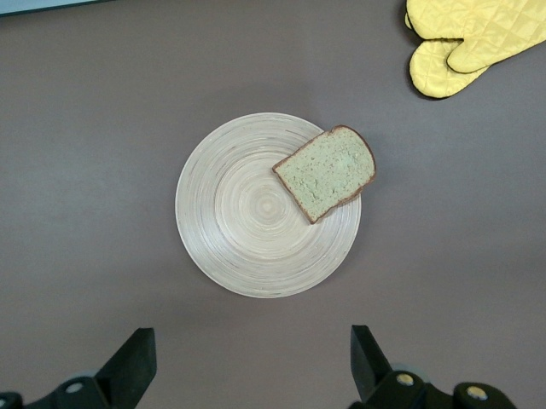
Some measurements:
Q1. camera to the plate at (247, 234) distance pls
(Unit: cm)
A1. 56.9

Q2. Is the bread sitting left or right of the fingertips?
A2. right

Q3. Is the bread still farther away than 60 cm along the line the tool tip is pointing? Yes or no?
A3. No.

Q4. The plate sideways from the fingers: how far in cm?
A4. left 3.8

